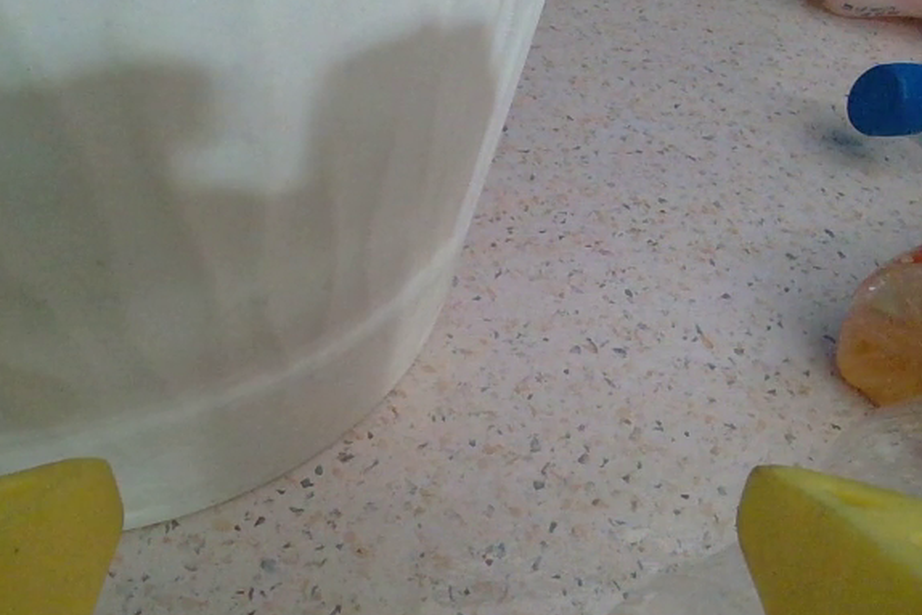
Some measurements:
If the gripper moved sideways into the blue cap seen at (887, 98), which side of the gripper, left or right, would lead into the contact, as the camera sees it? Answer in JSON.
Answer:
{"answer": "right"}
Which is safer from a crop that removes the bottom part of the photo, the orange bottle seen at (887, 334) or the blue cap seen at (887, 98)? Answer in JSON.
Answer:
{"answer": "the blue cap"}
